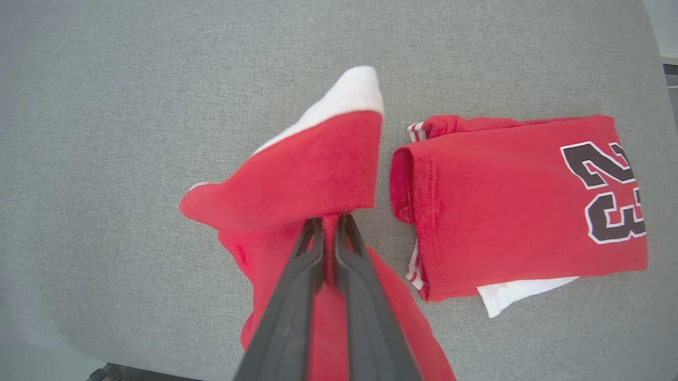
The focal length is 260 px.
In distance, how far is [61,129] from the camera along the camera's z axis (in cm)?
27.0

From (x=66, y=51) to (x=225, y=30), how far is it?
0.200 metres

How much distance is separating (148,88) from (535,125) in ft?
1.238

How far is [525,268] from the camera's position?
209 millimetres

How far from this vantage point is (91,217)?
25.7 cm

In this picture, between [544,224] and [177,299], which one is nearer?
[544,224]

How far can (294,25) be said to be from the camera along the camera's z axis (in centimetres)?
27.3

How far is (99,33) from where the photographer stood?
0.949 feet

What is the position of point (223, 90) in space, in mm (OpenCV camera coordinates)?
(-116, -102, 261)

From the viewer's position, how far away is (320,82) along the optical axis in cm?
25.7

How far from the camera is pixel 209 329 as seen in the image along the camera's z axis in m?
0.249

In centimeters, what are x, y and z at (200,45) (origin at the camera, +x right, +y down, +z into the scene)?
(-14.7, -15.7, 27.4)

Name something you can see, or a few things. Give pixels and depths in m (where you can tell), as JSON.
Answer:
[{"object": "folded red jersey", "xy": [508, 201], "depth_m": 0.200}, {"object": "red garment", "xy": [313, 169]}]

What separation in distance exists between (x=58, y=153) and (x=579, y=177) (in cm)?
50.2

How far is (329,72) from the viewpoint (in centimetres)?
25.8

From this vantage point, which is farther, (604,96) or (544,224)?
(604,96)

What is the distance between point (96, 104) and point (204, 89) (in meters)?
0.124
